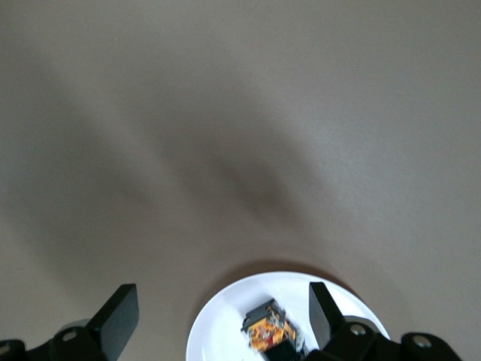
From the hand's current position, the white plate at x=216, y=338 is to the left.
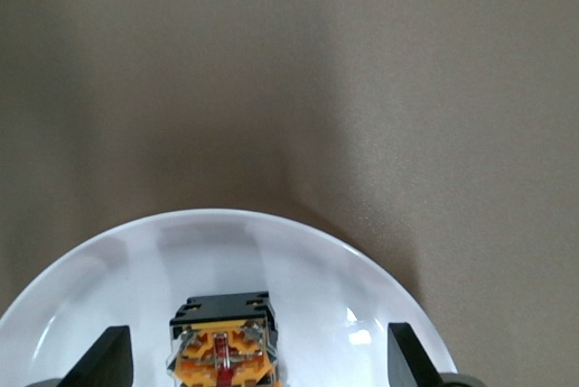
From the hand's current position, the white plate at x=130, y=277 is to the left.
